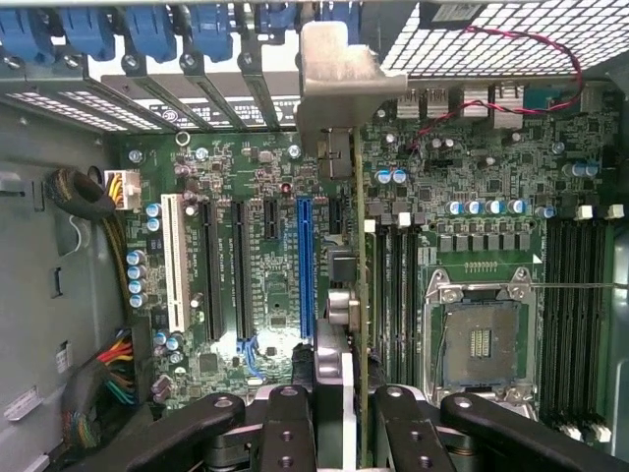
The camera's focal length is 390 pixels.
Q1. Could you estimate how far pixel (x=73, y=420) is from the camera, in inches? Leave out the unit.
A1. 7.4

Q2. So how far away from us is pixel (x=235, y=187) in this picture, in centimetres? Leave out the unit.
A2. 24.6

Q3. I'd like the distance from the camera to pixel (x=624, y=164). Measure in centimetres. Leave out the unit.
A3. 24.5

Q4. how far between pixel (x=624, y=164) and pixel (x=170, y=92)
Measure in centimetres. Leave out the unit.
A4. 27.2

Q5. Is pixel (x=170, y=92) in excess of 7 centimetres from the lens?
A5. Yes.

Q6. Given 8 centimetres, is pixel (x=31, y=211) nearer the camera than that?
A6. No.

